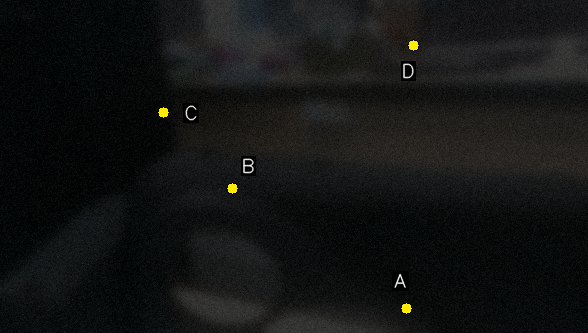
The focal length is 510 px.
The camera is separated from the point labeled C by 1.45 metres.
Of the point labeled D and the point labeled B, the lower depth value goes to the point labeled B.
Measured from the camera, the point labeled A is 0.08 metres away.
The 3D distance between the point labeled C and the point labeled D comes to 0.95 metres.
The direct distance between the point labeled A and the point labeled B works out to 0.03 metres.
